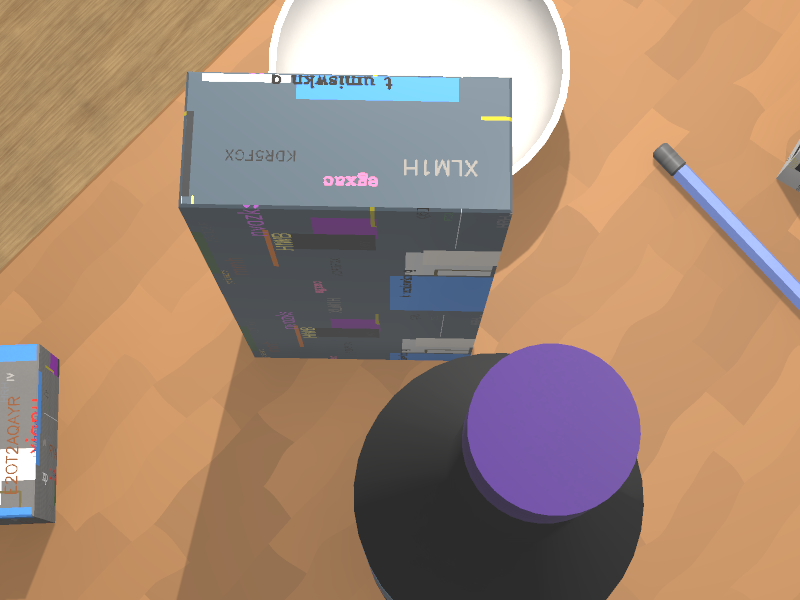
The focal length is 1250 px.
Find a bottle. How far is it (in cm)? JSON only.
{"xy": [509, 483], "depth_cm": 21.4}
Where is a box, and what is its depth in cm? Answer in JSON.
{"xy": [349, 207], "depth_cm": 33.6}
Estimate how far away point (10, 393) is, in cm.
48.9
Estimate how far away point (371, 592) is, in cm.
50.2
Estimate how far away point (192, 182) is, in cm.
33.7
